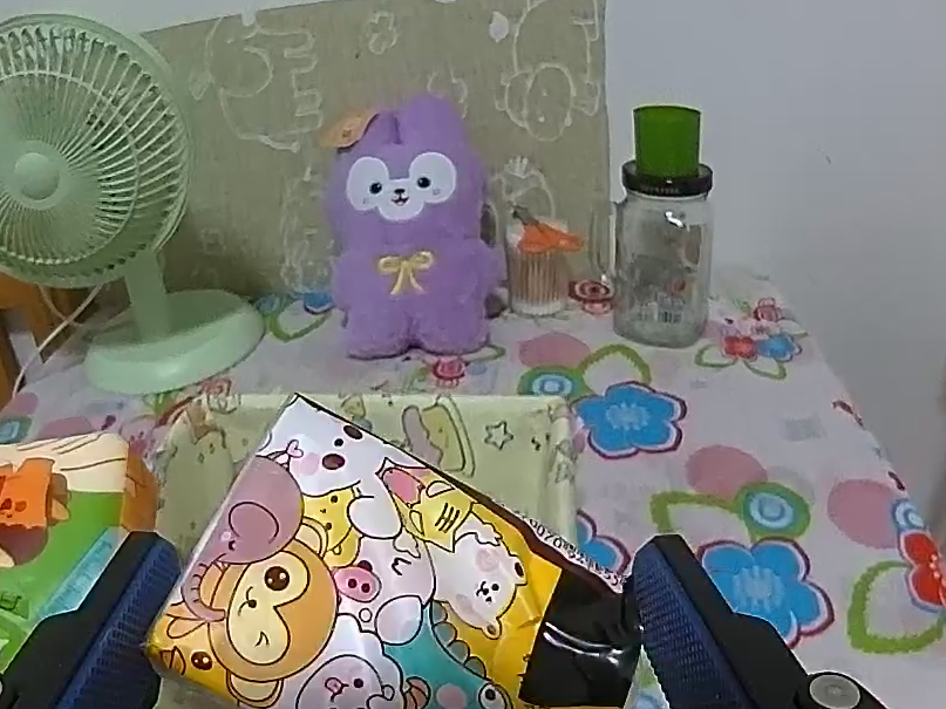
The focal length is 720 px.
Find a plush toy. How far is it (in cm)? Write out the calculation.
Pixel: (405, 239)
Endpoints: (332, 233), (486, 220)
Apparent size = √((486 − 332)² + (233 − 220)²) = 155 px
Actual size ≈ 12.7 cm
Distance from the camera = focal length × actual size / apparent size = 720 × 12.7 / 155 = 59.0 cm
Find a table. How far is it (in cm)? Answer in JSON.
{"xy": [798, 490], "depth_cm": 39.2}
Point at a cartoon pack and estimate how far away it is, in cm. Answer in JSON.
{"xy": [399, 629], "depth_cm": 9.9}
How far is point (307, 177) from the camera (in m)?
0.671
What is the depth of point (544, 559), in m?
0.111
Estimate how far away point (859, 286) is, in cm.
65.2
